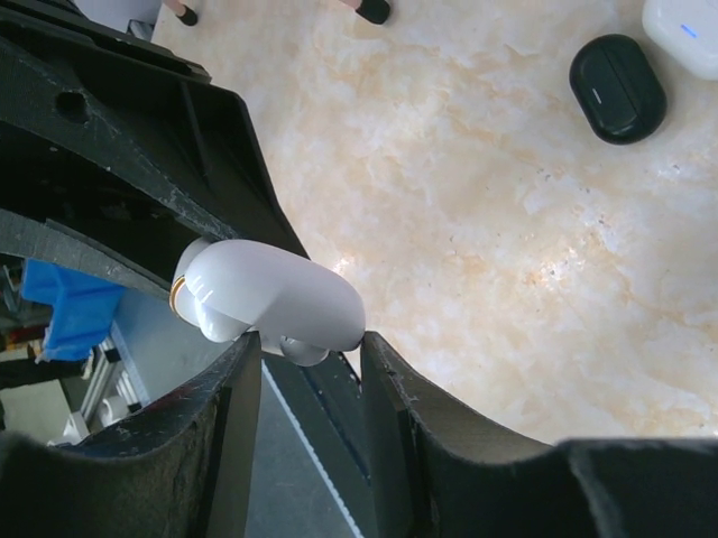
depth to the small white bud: 133 mm
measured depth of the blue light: 253 mm
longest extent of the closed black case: 66 mm
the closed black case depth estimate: 280 mm
